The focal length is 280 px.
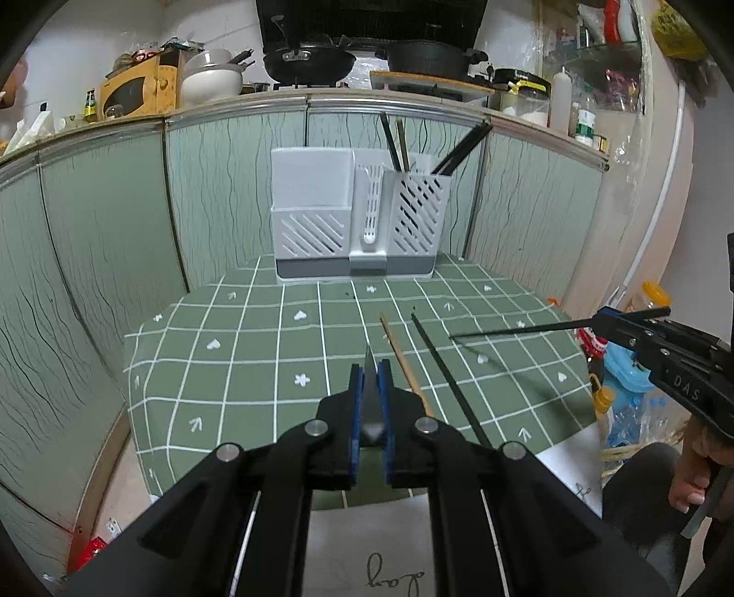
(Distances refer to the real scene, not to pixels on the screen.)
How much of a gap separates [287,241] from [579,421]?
16.26 inches

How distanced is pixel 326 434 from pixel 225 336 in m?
0.262

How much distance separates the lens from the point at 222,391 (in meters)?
0.229

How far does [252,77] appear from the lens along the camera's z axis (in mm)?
851

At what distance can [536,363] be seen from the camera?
0.292 metres

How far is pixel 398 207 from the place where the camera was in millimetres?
356

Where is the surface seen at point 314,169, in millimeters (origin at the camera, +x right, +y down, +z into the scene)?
(-67, -172, 324)

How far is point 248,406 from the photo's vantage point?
22.2 cm

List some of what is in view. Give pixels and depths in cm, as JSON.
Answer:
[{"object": "loose black chopstick", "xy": [441, 363], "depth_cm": 28.1}, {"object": "white utensil holder", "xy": [312, 216], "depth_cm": 34.3}, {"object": "wooden chopstick", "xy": [402, 359], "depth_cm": 28.1}, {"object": "bench", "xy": [257, 349], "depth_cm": 27.9}]

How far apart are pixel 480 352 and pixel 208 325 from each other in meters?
0.319

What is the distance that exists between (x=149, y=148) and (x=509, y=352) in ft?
3.116

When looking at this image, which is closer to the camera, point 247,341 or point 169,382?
point 169,382

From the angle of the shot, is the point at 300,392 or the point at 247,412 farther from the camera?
the point at 300,392

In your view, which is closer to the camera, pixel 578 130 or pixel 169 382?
pixel 169 382

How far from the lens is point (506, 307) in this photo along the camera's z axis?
386 millimetres

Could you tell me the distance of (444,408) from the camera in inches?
9.36

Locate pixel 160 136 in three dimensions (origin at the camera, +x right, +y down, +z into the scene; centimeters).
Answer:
(-60.5, -49.4, 54.6)

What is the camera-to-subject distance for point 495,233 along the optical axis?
0.714 metres
